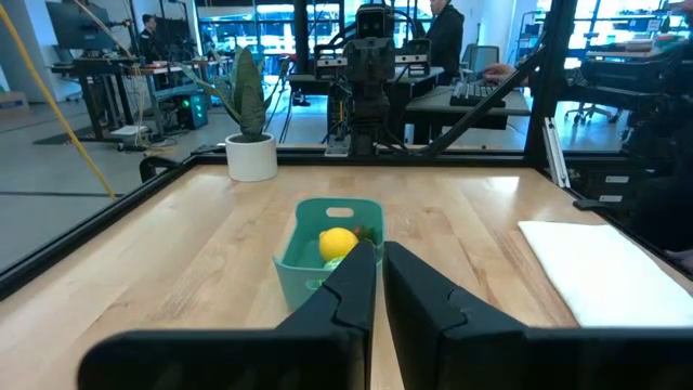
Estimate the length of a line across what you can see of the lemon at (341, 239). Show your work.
True size ≈ 4.2 cm
Endpoints: (319, 248), (355, 235)
Apparent size = √((355 − 319)² + (248 − 235)²) = 38 px
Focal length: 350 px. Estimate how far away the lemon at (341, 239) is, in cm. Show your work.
Depth = focal length × true size / apparent size = 350 × 4.2 / 38 = 38.7 cm
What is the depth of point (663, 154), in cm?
70.7
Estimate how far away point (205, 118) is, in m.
4.257
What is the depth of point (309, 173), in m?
0.702
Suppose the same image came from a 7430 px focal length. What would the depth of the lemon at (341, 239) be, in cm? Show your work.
Depth = focal length × true size / apparent size = 7430 × 4.2 / 38 = 821.2 cm
